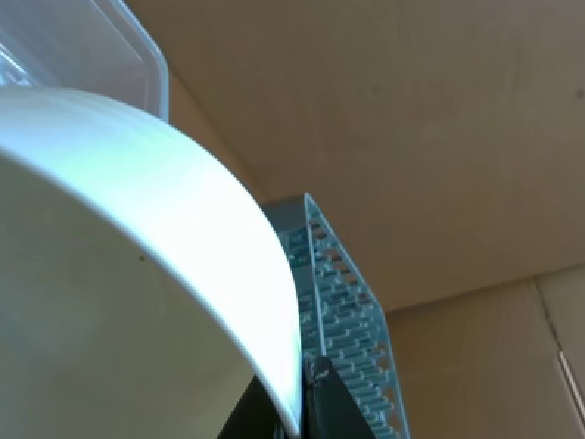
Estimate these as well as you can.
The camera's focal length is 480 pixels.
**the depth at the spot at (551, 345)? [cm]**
about 119.2 centimeters

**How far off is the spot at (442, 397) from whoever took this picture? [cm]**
about 122.1 centimeters

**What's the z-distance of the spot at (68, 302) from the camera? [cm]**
about 13.7 centimeters

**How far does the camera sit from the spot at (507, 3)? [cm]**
about 59.5 centimeters

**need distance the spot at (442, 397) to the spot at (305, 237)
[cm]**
about 79.1 centimeters

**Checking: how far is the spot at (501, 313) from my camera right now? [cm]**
about 126.8 centimeters

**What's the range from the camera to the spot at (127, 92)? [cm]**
about 36.5 centimeters

